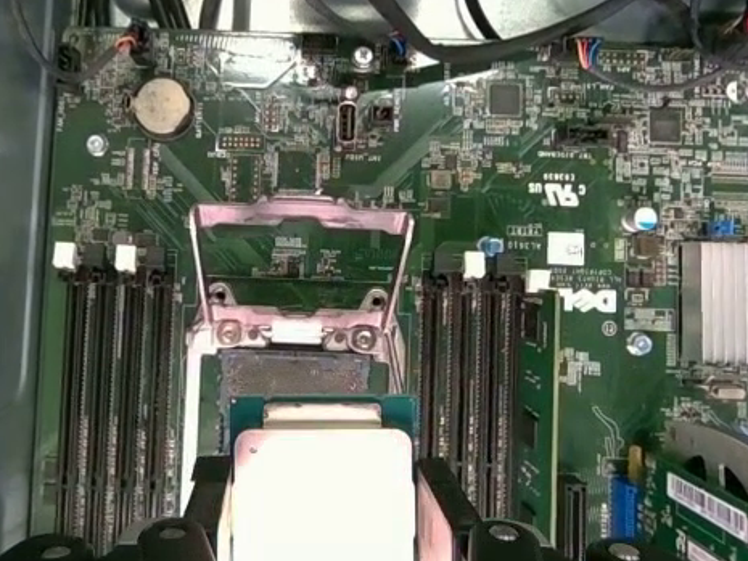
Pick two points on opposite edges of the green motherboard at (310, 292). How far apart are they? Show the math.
Real size ≈ 22.4 cm
Opposite edges: (44, 288), (679, 299)
Size in pixels = sqrt((679 - 44)^2 + (299 - 288)^2) = 635 px
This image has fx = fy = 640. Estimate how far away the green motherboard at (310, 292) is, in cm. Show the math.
Distance = focal length * real size / size in pixels = 640 * 22.4 / 635 = 22.6 cm
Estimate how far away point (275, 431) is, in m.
0.150
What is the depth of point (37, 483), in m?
0.220
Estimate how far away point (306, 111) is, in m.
0.230
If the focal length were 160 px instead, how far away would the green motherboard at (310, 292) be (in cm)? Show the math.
Distance = focal length * real size / size in pixels = 160 * 22.4 / 635 = 5.6 cm
